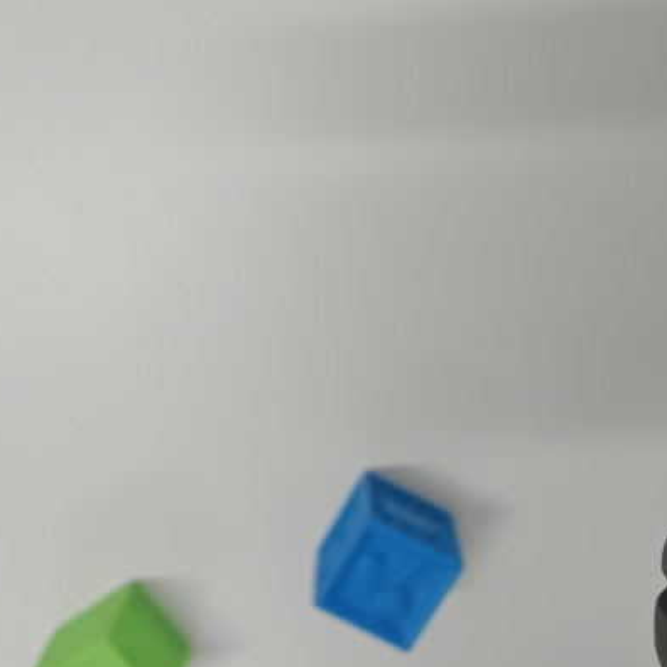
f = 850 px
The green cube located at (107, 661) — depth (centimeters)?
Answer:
41.6 cm
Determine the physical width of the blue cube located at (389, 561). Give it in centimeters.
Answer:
6.8 cm
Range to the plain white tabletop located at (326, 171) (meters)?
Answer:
0.412 m
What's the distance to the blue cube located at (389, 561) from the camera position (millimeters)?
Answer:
408 mm
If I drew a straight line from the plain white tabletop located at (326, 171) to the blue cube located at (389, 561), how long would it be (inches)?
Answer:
7.4 in
